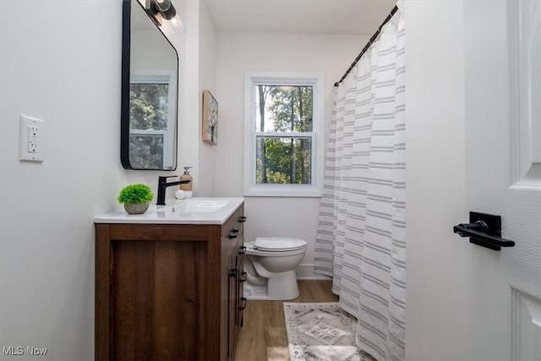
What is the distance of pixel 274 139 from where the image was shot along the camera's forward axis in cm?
281

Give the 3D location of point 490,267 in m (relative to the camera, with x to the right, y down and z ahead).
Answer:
(0.49, 0.19, 0.56)

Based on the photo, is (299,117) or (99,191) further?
(299,117)

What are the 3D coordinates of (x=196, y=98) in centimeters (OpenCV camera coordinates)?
(-59, -65, 203)

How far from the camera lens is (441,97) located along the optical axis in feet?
2.98

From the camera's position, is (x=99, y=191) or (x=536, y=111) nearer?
(x=536, y=111)

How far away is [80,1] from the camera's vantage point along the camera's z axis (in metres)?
0.89

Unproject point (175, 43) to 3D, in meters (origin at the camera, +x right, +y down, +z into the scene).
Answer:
(-0.67, -0.96, 1.80)

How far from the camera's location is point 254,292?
2.29 metres

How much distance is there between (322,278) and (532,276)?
2377mm

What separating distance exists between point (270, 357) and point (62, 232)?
1317 millimetres

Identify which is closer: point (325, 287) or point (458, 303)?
point (458, 303)

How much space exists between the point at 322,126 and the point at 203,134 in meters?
1.27

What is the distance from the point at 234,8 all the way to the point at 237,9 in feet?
0.10

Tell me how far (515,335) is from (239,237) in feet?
4.14

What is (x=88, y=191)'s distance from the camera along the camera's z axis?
3.14 feet

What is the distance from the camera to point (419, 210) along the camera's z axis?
3.47ft

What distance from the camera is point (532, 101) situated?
463 millimetres

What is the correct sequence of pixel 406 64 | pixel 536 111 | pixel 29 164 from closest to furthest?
pixel 536 111, pixel 29 164, pixel 406 64

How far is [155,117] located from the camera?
4.81 feet

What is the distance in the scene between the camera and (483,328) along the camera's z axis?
1.89 feet

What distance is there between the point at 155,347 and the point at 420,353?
1.06 m

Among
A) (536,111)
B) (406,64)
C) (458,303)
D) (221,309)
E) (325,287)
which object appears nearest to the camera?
(536,111)
